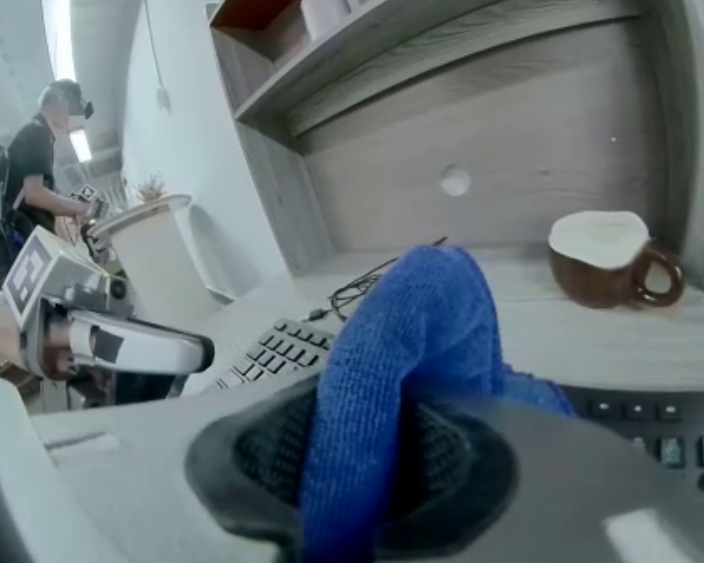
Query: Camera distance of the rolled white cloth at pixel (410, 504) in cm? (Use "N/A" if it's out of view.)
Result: N/A
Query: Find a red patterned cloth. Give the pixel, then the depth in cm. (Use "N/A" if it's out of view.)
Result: N/A
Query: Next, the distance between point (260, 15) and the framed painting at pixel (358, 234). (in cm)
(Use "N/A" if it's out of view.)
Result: N/A
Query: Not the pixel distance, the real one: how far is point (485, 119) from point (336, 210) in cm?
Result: ~34.5 centimeters
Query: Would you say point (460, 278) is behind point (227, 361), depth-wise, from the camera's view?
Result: no
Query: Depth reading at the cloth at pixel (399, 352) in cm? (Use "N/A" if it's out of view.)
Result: ~8.8 centimeters
